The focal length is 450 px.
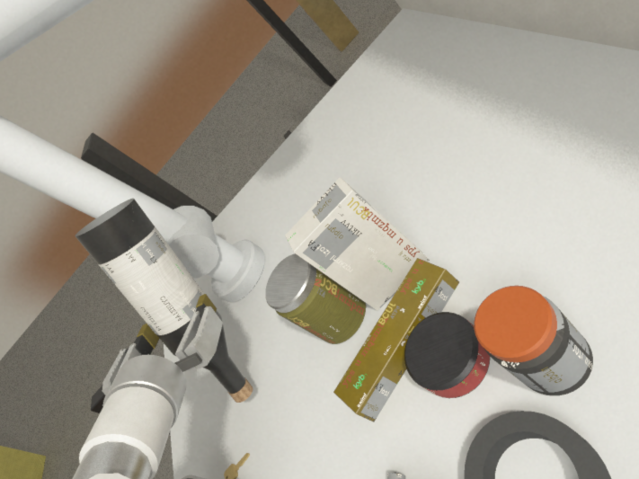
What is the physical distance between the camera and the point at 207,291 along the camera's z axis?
0.945 metres

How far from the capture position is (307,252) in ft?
1.696

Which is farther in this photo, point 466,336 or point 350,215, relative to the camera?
point 350,215

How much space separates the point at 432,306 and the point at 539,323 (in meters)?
0.176

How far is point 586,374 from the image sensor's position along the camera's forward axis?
39.5 cm

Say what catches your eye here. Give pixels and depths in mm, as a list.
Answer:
- box (354, 244): 534 mm
- jar (533, 341): 352 mm
- can (446, 355): 467 mm

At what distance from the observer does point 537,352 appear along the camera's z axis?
0.354 metres

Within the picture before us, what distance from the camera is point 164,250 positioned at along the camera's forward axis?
20.81 inches

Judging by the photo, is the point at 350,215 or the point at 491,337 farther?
the point at 350,215

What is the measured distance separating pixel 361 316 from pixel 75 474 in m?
0.365

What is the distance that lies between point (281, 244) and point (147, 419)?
48.9 centimetres

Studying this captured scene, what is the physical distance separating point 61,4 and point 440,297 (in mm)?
501

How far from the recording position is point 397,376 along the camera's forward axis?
0.525m

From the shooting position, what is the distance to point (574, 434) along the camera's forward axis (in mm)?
369

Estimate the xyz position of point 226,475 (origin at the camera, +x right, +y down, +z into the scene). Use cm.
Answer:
(-12.9, 33.0, 63.1)

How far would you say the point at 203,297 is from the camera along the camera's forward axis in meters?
0.545

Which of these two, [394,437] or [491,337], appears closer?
[491,337]

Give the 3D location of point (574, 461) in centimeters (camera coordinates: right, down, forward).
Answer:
(19.9, 17.3, 36.0)
